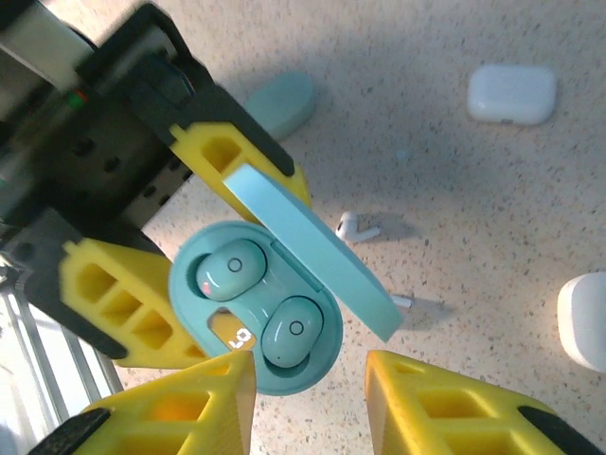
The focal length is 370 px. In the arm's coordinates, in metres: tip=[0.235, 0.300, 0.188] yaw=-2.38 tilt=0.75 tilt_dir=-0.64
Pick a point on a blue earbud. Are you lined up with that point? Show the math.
Blue earbud: at (294, 329)
Where the gripper would land, going straight down: (320, 363)
Gap right in the picture: about -0.007 m
Gap up in the picture: about 0.010 m
Picture right, in the arm's axes = (cos(yaw), sin(yaw)) = (cos(-2.38), sin(-2.38)) = (-0.724, -0.690)
Picture up, in the arm's axes = (-sin(yaw), cos(yaw)) = (0.690, -0.724)
Move = gap right * picture right + gap up * picture up = -0.007 * (-0.724, -0.690) + 0.010 * (0.690, -0.724) = (0.012, -0.002) m
Goal = tip + move = (0.235, 0.300) + (0.012, -0.002) = (0.247, 0.298) m
Distance to move = sqrt(0.012^2 + (-0.002)^2) = 0.012 m
Lined up (within 0.02 m)? 0.012 < 0.02, so yes
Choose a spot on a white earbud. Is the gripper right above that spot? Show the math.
White earbud: at (347, 227)
Where the gripper would land, going straight down: (320, 363)
Gap right in the picture: about 0.004 m
Gap up in the picture: about 0.084 m
Picture right, in the arm's axes = (cos(yaw), sin(yaw)) = (cos(-2.38), sin(-2.38)) = (-0.724, -0.690)
Picture up, in the arm's axes = (-sin(yaw), cos(yaw)) = (0.690, -0.724)
Move = gap right * picture right + gap up * picture up = 0.004 * (-0.724, -0.690) + 0.084 * (0.690, -0.724) = (0.055, -0.064) m
Goal = tip + move = (0.235, 0.300) + (0.055, -0.064) = (0.290, 0.236) m
Distance to move = sqrt(0.055^2 + (-0.064)^2) = 0.084 m
Lined up (within 0.02 m)? 0.084 >= 0.02, so no
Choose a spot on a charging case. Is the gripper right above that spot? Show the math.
Charging case: at (312, 265)
Where the gripper would land, going straight down: (320, 363)
Gap right in the picture: about 0.004 m
Gap up in the picture: about 0.023 m
Picture right, in the arm's axes = (cos(yaw), sin(yaw)) = (cos(-2.38), sin(-2.38)) = (-0.724, -0.690)
Picture up, in the arm's axes = (-sin(yaw), cos(yaw)) = (0.690, -0.724)
Move = gap right * picture right + gap up * picture up = 0.004 * (-0.724, -0.690) + 0.023 * (0.690, -0.724) = (0.013, -0.019) m
Goal = tip + move = (0.235, 0.300) + (0.013, -0.019) = (0.248, 0.281) m
Distance to move = sqrt(0.013^2 + (-0.019)^2) = 0.023 m
Lined up (within 0.02 m)? 0.023 >= 0.02, so no
